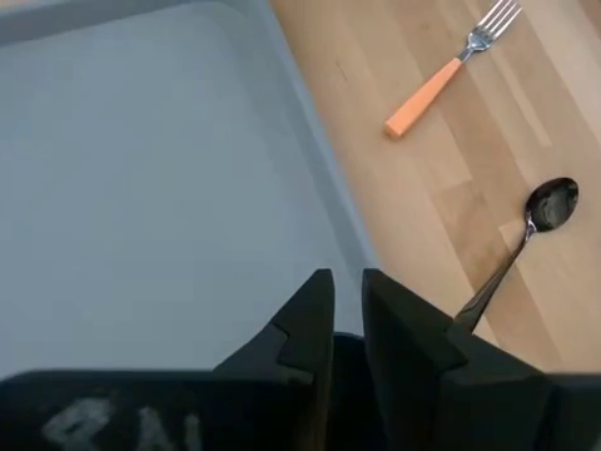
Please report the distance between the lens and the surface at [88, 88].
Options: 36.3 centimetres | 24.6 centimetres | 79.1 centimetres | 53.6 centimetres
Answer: 36.3 centimetres
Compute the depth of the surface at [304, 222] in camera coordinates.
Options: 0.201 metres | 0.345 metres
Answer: 0.345 metres
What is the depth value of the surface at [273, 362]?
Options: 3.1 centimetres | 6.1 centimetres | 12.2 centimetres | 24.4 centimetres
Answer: 6.1 centimetres
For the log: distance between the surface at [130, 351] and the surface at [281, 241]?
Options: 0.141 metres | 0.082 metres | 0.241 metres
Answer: 0.141 metres
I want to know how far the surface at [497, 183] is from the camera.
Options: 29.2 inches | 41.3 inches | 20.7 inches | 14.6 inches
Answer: 14.6 inches
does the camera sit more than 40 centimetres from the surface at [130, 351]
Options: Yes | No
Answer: No
